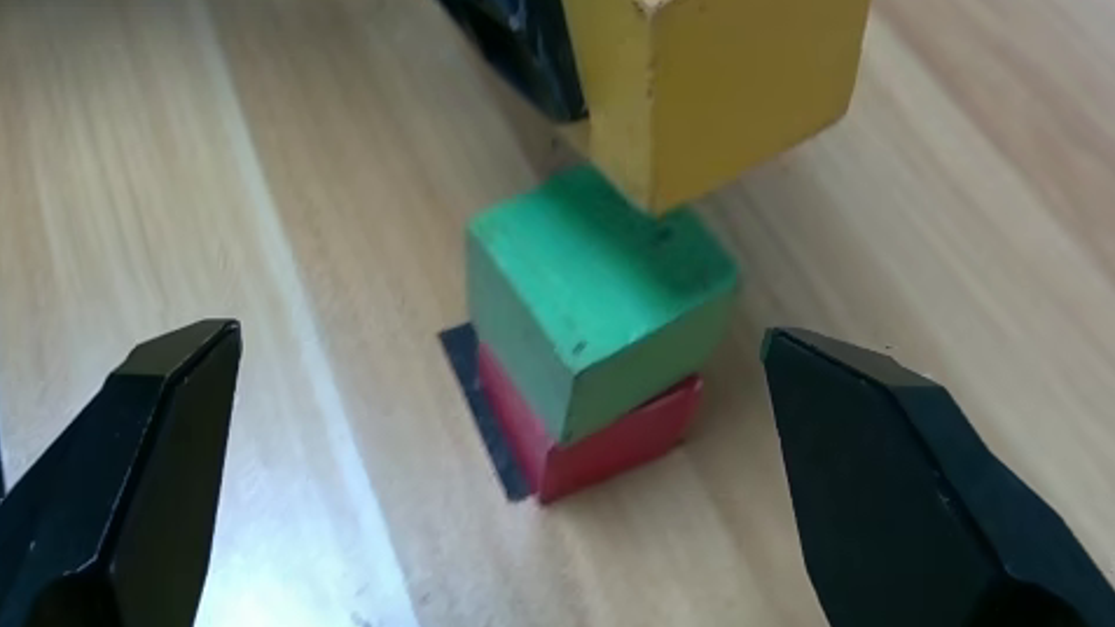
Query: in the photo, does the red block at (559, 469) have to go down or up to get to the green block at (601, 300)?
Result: up
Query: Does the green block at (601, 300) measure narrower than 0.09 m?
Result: yes
